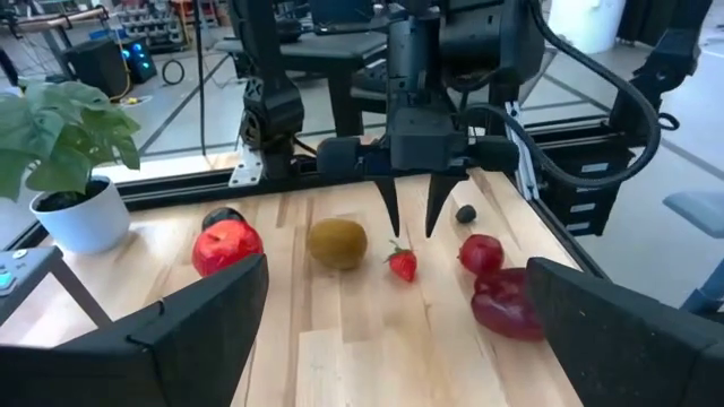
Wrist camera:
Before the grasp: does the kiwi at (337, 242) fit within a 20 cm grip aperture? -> Yes
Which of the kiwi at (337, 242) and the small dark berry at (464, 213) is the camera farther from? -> The small dark berry
